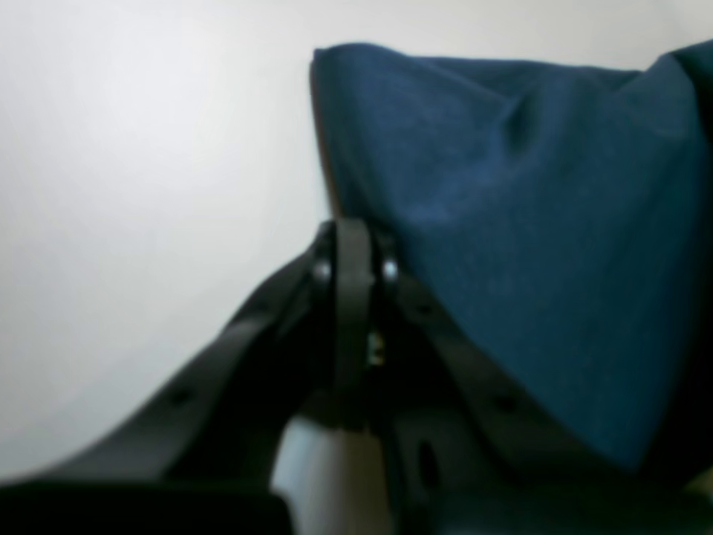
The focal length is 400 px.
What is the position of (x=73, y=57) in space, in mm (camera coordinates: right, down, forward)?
(-65, -48, 90)

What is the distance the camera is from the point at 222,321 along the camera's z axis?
10.0cm

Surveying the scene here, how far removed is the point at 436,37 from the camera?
0.446 ft

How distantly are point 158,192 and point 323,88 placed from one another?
5.3cm

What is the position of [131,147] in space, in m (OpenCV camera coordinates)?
(-0.053, -0.029, 0.094)

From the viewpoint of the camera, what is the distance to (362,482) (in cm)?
11.1

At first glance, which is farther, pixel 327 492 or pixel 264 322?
pixel 327 492

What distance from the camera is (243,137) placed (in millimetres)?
105

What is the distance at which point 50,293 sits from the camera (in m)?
0.09

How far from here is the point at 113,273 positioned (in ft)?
0.30

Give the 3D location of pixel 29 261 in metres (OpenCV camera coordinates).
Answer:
(-0.071, -0.001, 0.085)

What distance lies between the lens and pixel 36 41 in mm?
88

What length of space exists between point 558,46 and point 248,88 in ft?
0.42

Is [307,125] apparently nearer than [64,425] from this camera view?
No

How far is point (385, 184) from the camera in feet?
0.36

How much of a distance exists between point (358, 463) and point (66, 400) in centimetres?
7.3

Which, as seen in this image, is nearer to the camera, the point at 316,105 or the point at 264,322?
the point at 264,322

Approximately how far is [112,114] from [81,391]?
64 millimetres

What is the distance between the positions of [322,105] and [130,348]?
80mm

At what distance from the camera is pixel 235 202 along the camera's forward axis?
103 mm
